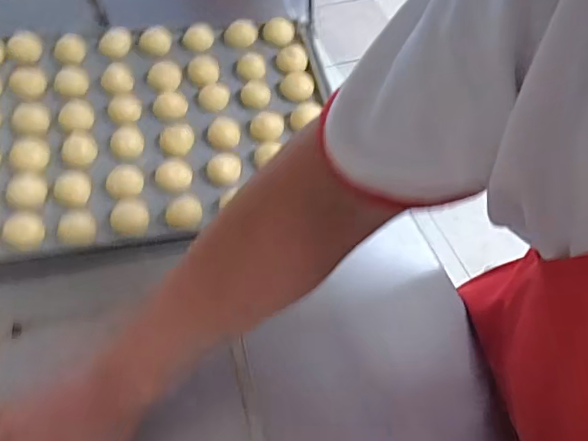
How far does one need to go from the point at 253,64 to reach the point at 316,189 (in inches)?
16.44

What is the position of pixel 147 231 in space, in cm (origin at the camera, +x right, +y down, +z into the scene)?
(-15.5, 1.2, 56.4)

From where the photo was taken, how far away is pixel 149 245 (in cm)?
56.9

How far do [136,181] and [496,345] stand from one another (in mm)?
412

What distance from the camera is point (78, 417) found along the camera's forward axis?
39.3 cm

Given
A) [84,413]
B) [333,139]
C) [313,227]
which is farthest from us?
[84,413]

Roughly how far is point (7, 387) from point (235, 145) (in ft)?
1.174

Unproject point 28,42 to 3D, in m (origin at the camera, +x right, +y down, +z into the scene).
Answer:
(-0.344, -0.230, 0.674)

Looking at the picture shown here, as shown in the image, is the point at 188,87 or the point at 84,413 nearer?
the point at 84,413

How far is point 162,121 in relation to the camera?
0.673m

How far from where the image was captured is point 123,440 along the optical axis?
40.3 centimetres

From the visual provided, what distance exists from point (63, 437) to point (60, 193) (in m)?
0.291

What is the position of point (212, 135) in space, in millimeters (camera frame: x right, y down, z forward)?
(-100, -104, 652)

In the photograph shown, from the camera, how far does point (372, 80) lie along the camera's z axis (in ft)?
0.984

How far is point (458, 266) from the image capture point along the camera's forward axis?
0.634 metres

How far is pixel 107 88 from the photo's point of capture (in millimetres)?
674

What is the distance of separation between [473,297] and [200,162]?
34.5 centimetres

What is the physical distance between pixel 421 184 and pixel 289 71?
46.7cm

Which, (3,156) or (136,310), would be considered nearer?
(136,310)

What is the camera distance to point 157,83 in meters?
0.665

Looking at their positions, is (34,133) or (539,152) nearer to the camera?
(539,152)

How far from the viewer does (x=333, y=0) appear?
2.259m

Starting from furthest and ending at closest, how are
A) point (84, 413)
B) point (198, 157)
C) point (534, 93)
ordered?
point (198, 157)
point (84, 413)
point (534, 93)
